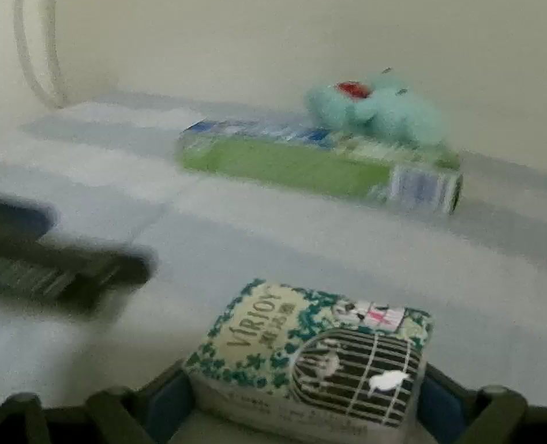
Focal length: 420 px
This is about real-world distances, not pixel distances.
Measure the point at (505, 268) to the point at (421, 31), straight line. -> Around 0.234 m.
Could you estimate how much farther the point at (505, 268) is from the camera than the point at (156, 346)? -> Approximately 0.035 m.
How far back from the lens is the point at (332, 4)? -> Approximately 0.371 m.
